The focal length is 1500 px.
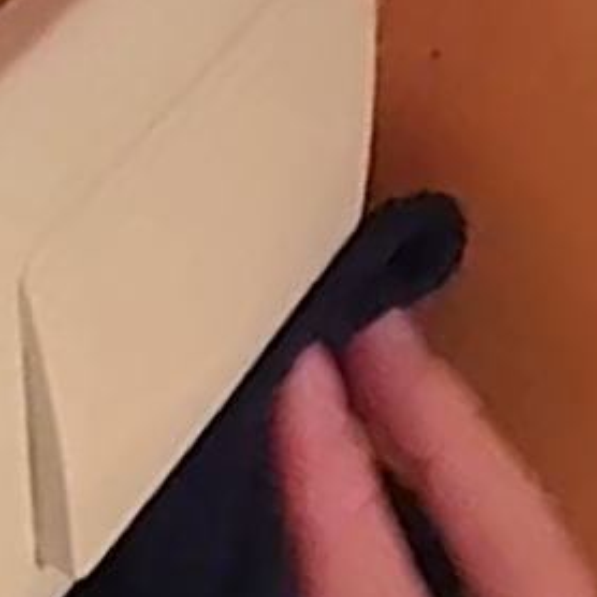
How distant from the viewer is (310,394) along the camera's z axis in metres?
0.19

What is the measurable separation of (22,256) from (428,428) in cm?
9.2

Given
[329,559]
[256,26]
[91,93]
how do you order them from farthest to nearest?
[329,559] > [256,26] > [91,93]

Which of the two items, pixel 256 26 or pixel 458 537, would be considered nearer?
pixel 256 26

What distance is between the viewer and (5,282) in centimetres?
12.8

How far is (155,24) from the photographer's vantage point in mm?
136

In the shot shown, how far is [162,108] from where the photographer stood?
0.467ft

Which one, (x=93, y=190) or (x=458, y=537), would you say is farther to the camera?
(x=458, y=537)

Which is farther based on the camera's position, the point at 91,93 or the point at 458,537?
the point at 458,537

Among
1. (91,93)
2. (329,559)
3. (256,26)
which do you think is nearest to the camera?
(91,93)

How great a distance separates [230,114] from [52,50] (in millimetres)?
36

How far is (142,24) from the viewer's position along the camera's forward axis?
13.4 centimetres

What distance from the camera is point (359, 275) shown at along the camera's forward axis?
0.667ft

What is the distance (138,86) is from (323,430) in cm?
6.9

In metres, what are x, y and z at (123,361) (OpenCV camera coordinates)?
(-0.018, 0.007, 0.154)

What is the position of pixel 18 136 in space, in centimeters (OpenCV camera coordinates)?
(-2.3, -1.3, 12.2)

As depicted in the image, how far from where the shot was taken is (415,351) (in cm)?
21.0

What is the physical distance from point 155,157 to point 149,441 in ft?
0.13

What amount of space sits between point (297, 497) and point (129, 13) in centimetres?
7.7

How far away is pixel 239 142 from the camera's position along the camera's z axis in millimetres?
161

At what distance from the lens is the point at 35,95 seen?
12.3 cm

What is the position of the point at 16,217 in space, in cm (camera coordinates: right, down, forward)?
(-2.4, -0.7, 12.6)

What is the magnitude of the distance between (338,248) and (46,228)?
7.5cm
